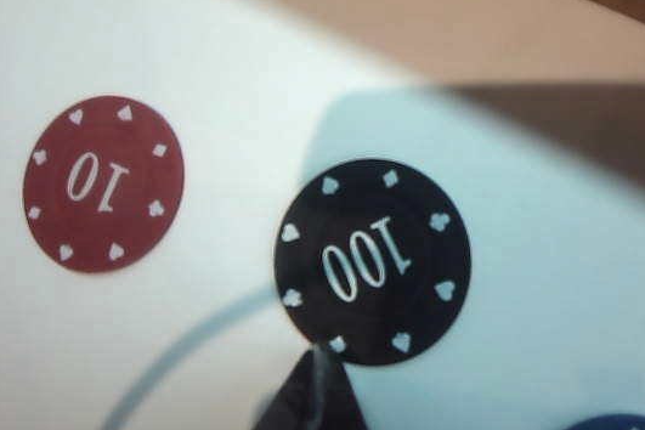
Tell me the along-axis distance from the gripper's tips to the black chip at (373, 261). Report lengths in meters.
0.016m
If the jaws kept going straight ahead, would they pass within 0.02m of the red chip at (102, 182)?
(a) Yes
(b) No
(b) No
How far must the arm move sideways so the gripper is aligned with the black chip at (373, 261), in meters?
Right by 0.009m
